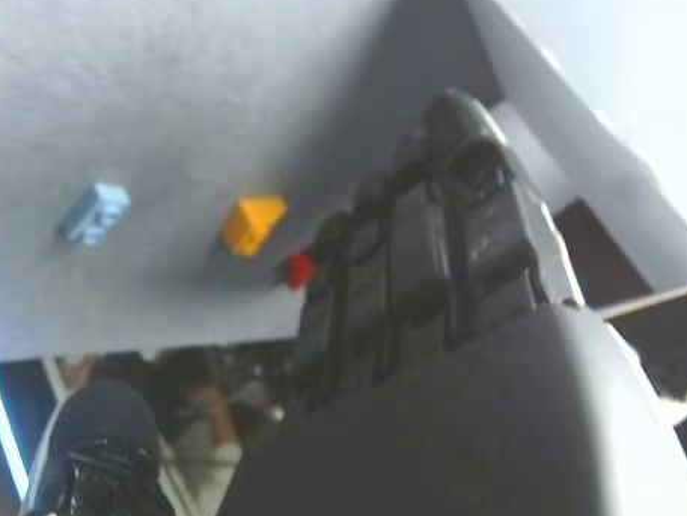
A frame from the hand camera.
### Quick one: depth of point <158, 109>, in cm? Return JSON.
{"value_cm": 21.3}

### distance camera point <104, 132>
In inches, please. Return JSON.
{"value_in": 8.2}

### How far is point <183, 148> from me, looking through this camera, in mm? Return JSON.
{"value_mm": 241}

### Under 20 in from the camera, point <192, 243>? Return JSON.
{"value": true}

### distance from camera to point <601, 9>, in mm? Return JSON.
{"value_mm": 175}

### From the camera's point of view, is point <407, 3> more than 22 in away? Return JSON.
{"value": false}

